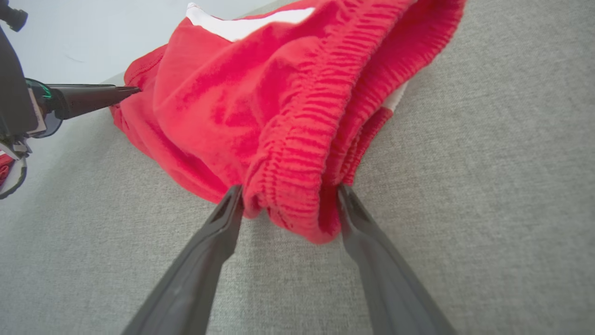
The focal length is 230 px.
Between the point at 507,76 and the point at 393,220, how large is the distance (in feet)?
0.304

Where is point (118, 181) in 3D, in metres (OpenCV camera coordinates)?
(-0.144, 0.012, 0.181)

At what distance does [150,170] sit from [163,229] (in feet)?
0.179

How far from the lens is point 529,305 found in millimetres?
72

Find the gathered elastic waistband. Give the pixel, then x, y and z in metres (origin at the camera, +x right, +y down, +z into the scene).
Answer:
(297, 154), at (0.001, -0.004, 0.080)

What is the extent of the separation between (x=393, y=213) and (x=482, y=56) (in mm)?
100

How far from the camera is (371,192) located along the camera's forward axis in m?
0.106

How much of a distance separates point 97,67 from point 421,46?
706 mm

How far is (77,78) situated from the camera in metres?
0.555

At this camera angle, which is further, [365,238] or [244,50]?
[244,50]

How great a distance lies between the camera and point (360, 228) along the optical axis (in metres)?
0.078

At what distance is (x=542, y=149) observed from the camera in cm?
8.9

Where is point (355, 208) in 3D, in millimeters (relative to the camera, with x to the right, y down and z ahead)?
(23, 16, 87)

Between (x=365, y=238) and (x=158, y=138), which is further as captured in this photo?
(x=158, y=138)

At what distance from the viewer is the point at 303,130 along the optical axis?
80 mm

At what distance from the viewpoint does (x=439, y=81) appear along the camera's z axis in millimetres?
120

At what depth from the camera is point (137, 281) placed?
5.17 inches

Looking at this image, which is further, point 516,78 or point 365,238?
point 516,78
